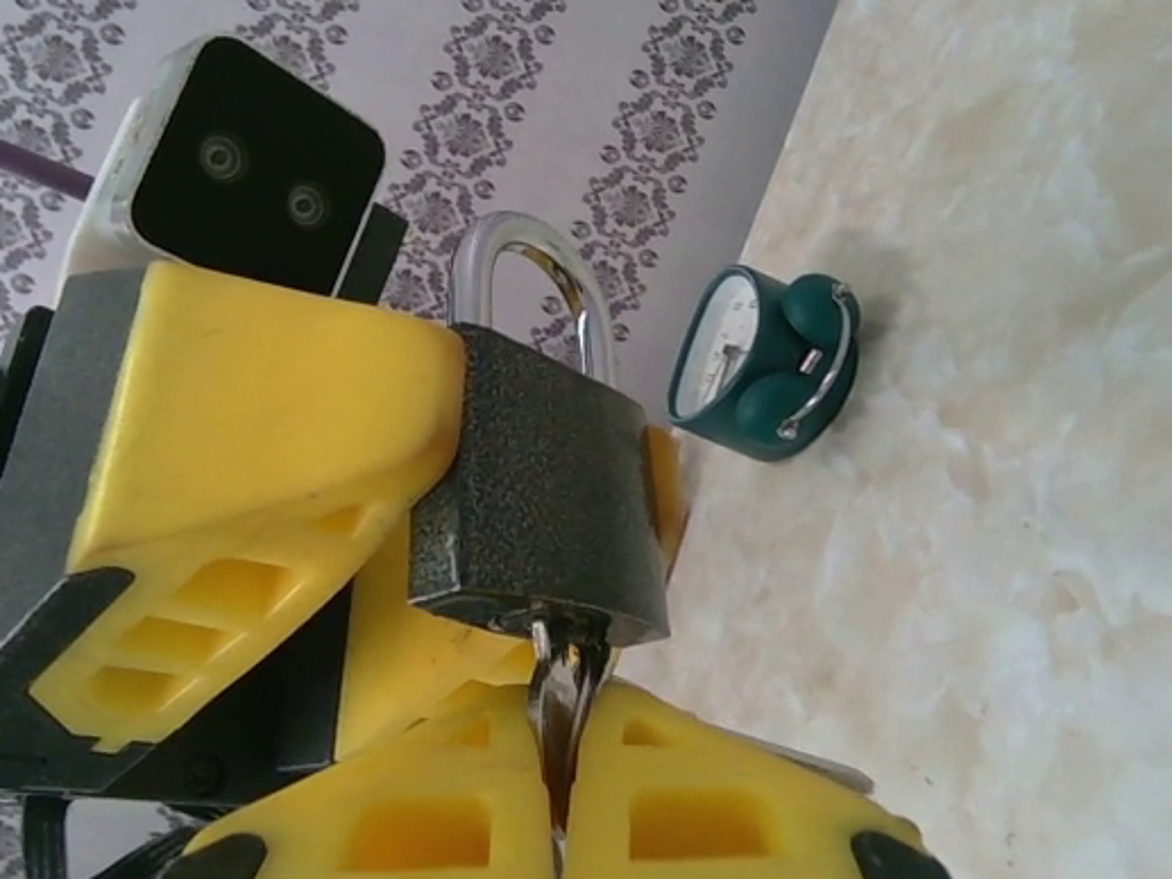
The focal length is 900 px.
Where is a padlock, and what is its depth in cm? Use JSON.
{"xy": [533, 528], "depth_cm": 8.5}
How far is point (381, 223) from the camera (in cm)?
18.8
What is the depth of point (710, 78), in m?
0.669
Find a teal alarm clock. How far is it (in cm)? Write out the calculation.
Pixel: (765, 368)
Endpoints: (734, 450), (802, 275)
Span in the image = √((802 - 734)² + (450 - 275)²) = 188 px
Real span ≈ 8.6 cm
Distance from the camera = focal length · real span / span in the image = 900 · 8.6 / 188 = 41.2 cm
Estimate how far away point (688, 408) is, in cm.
44.1
